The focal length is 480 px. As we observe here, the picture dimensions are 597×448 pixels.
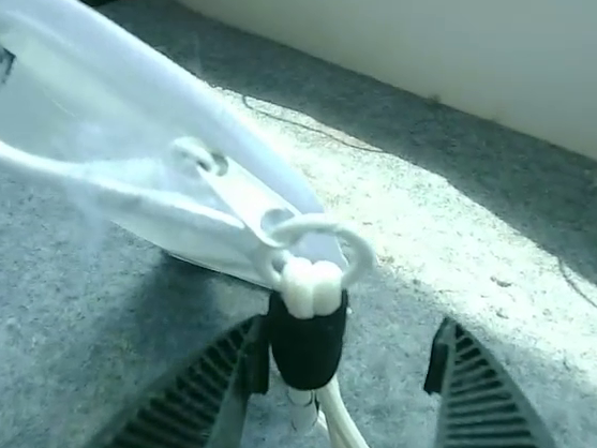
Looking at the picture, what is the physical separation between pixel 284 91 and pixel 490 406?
1.419 ft

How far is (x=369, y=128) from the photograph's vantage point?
1.443 ft

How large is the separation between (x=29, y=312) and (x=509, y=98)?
0.41 meters

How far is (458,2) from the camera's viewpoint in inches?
16.72

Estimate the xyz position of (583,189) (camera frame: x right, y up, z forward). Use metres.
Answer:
(0.224, 0.027, 0.380)

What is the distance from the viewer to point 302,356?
0.398ft

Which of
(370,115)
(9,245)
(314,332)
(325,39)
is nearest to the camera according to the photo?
(314,332)

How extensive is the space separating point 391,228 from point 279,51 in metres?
0.30

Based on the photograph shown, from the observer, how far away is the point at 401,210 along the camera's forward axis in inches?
14.06

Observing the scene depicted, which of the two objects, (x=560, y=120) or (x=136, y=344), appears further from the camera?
(x=560, y=120)

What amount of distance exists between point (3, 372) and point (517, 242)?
32.2 cm

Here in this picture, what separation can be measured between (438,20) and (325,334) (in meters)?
0.41

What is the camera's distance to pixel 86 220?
0.34 m

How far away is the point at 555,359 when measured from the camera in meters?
0.27

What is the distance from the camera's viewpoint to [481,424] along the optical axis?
0.287 feet

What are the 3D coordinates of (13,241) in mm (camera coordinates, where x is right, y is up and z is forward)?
(-191, -12, 327)

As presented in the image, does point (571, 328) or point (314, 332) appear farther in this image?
point (571, 328)

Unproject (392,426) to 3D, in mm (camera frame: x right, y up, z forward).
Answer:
(46, -99, 235)

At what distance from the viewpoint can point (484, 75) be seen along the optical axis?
1.448 ft

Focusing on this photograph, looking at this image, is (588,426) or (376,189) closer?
(588,426)

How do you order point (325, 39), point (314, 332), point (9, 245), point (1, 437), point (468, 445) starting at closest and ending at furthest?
point (468, 445) < point (314, 332) < point (1, 437) < point (9, 245) < point (325, 39)

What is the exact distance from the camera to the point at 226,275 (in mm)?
307

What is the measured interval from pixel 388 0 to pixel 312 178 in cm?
20.8
